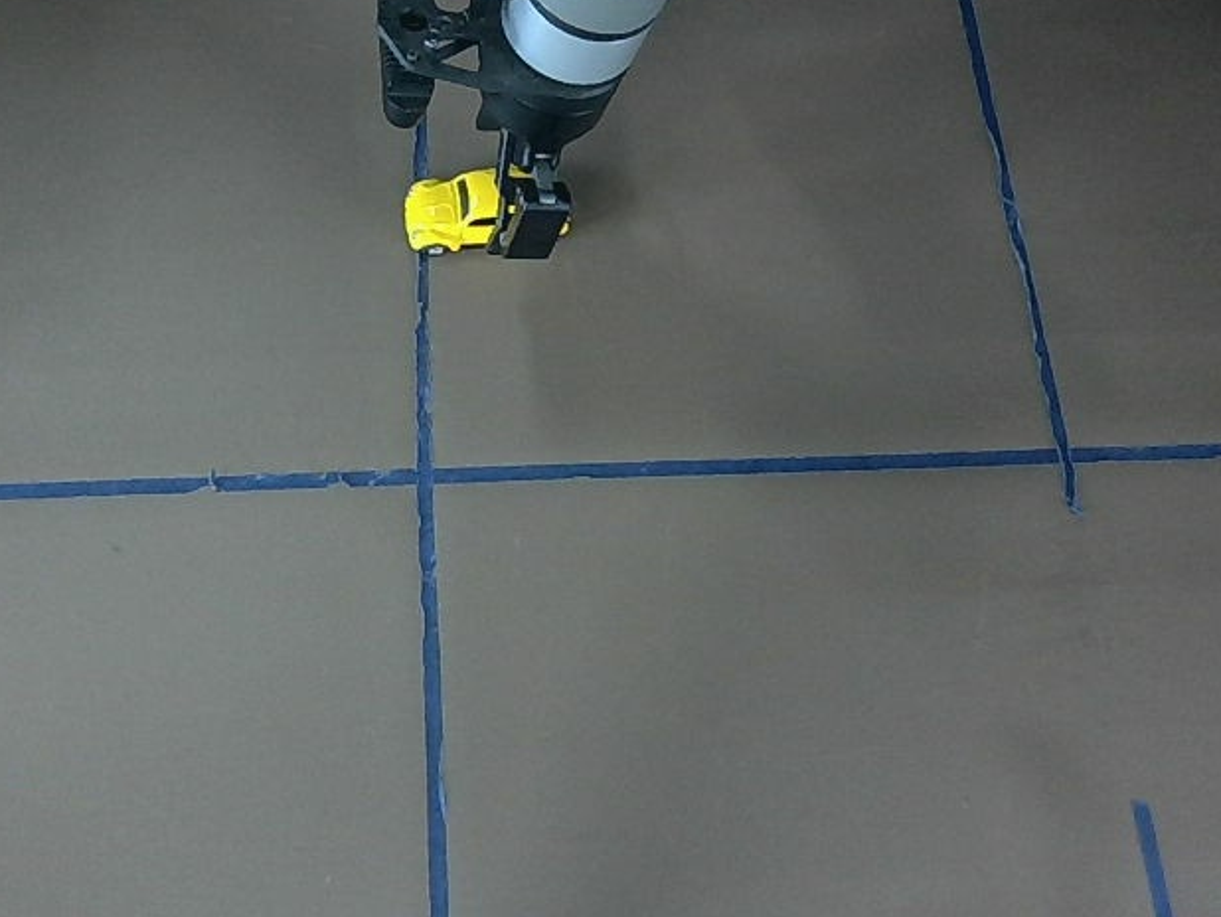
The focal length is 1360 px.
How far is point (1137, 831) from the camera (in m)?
0.763
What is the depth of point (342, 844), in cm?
74.9
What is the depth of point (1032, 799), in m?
0.771
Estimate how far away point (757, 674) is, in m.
0.794
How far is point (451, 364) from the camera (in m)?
0.861
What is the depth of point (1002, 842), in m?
0.759
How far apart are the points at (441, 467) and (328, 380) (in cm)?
9.2
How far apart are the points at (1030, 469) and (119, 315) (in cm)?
58.4
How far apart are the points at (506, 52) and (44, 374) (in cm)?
36.8
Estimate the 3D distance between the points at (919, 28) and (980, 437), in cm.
31.2
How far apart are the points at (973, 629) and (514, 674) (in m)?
0.274
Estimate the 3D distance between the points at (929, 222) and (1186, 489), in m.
0.232
